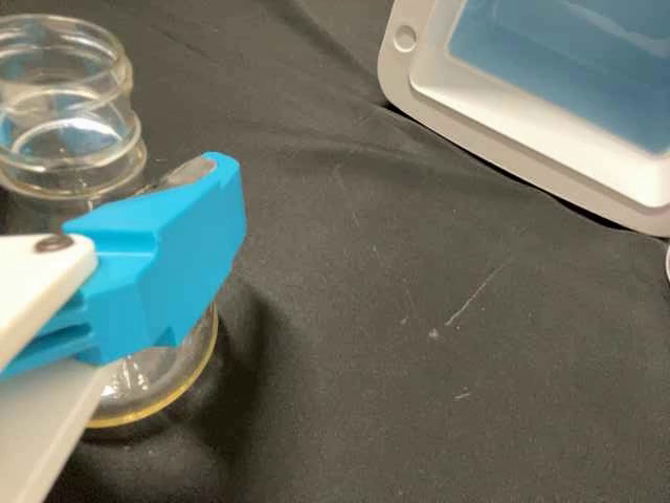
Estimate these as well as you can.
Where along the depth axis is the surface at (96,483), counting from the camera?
17.6 cm
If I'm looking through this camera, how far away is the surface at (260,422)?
20.3 cm
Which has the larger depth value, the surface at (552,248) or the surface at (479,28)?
The surface at (479,28)
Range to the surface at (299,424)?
20.6 cm
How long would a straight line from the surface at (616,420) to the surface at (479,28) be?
38.3 cm
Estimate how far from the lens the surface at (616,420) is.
24.2 cm
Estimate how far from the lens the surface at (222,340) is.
22.5 cm
